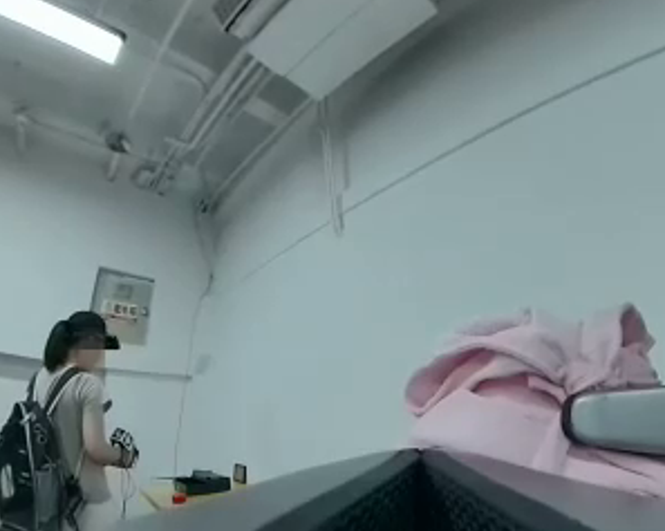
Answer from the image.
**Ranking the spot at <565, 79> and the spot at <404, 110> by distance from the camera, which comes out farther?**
The spot at <404, 110>, by depth.

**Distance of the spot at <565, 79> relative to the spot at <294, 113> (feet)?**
approx 5.9 feet

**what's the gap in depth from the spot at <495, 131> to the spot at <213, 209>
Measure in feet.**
The spot at <213, 209> is 6.9 feet farther back.

